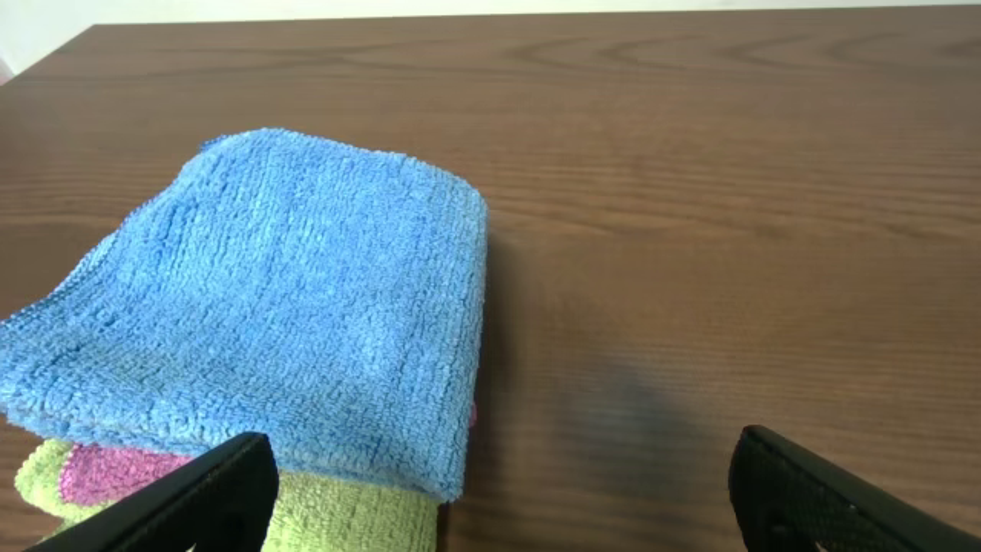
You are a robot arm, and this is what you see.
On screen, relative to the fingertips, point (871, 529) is lower.
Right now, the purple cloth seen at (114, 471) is 0.145 m from the gripper tips.
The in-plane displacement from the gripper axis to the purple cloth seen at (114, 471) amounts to 0.125 m to the left and 0.057 m down.
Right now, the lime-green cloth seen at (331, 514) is 0.120 m from the gripper tips.
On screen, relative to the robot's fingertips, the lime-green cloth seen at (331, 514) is lower.
